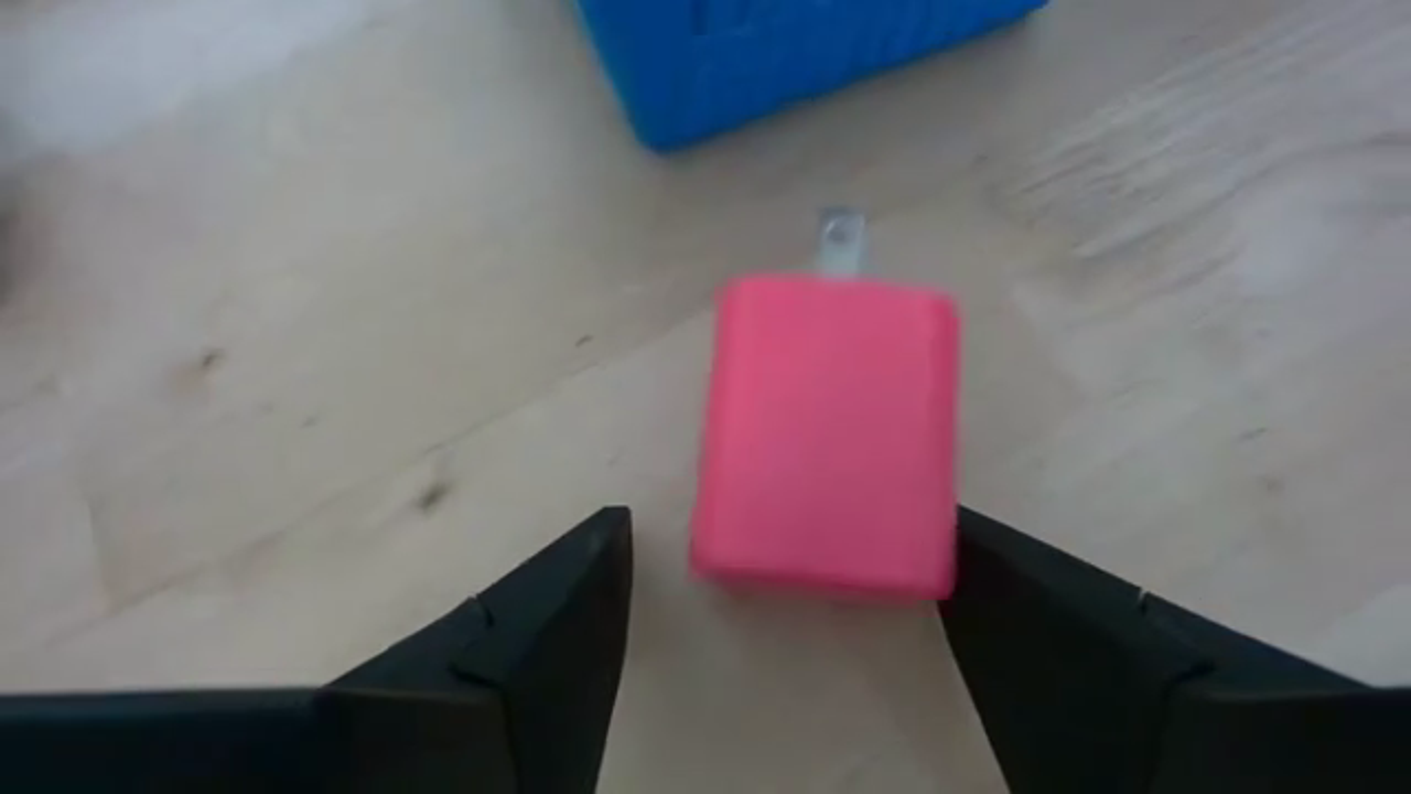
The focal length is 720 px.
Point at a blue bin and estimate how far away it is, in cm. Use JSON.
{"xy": [713, 62], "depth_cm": 11.6}
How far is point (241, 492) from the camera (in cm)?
11.6
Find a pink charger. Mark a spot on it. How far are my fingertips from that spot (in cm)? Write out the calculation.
Where the fingertips would meet: at (777, 529), depth ≈ 11.0 cm
Pink charger: at (825, 499), depth ≈ 8.5 cm
Forward = object depth - fingertip depth = 8.5 - 11.0 = -2.5 cm
Right of the fingertips ≈ 0.3 cm
Down from the fingertips ≈ -0.8 cm
Straight-line distance = √(forward² + right² + down²) = √((-2.5)² + 0.3² + (-0.8)²) = 2.6 cm
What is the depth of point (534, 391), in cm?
12.1
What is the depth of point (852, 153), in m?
0.14
